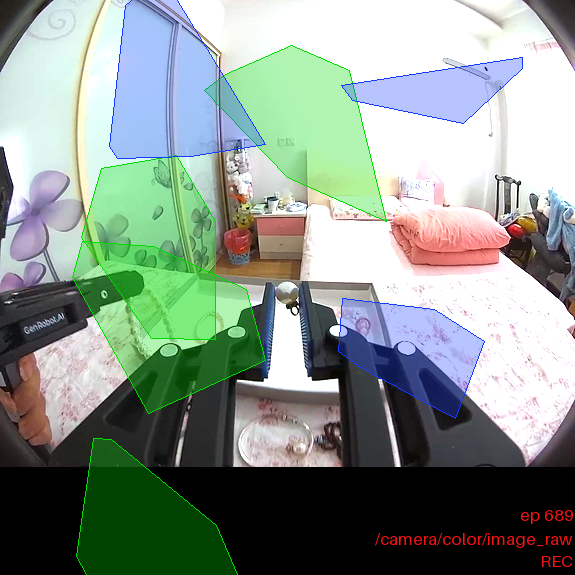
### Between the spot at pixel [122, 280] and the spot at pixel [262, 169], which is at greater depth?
The spot at pixel [262, 169]

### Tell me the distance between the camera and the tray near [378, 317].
0.29 meters

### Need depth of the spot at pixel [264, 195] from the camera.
2.29 meters

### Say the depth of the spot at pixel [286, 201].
2.14 meters

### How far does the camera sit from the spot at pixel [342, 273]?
1.03 meters

